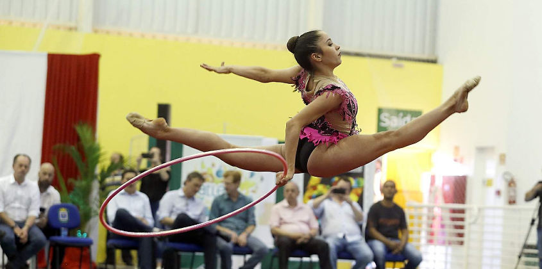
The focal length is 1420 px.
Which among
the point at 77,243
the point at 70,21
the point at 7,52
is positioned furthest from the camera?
the point at 70,21

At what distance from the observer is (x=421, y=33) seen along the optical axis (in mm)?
28828

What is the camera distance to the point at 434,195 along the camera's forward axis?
2562cm

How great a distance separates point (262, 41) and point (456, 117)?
3.96 m

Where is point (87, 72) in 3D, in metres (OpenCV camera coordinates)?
(-3.07, -1.04, 23.83)

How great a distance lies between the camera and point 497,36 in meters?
24.6

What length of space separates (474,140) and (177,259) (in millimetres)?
10338

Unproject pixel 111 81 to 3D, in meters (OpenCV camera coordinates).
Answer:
(-2.75, -0.92, 24.55)

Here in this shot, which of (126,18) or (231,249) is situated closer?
(231,249)

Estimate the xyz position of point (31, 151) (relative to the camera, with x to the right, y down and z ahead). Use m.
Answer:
(-3.65, 0.26, 21.69)

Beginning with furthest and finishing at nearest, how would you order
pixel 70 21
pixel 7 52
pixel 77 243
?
pixel 70 21 → pixel 7 52 → pixel 77 243

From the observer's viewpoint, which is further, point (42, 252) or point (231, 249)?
point (42, 252)

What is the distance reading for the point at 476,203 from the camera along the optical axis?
81.8 ft

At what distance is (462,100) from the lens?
823 cm

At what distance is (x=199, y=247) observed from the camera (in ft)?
54.1

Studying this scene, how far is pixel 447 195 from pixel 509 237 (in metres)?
4.01

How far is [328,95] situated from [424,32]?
2114 cm

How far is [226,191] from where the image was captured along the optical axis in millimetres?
17328

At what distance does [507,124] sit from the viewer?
77.6 feet

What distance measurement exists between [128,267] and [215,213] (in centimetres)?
588

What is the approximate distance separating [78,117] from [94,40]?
167cm

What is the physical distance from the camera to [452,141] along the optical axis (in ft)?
88.9

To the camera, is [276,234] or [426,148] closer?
[276,234]
